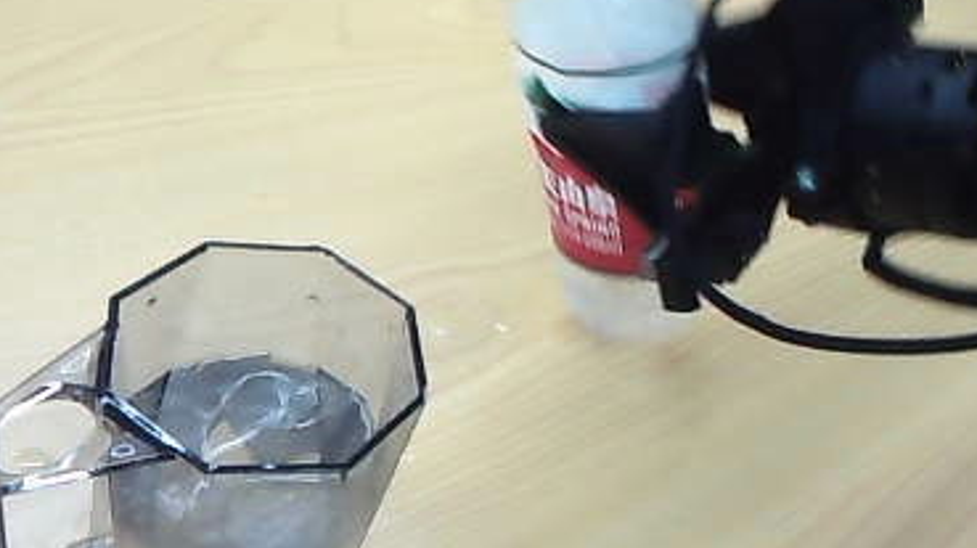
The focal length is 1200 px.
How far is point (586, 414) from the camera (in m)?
0.469
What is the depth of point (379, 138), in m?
0.577
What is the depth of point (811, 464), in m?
0.483
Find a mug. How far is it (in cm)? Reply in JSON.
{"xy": [247, 382], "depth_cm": 34.0}
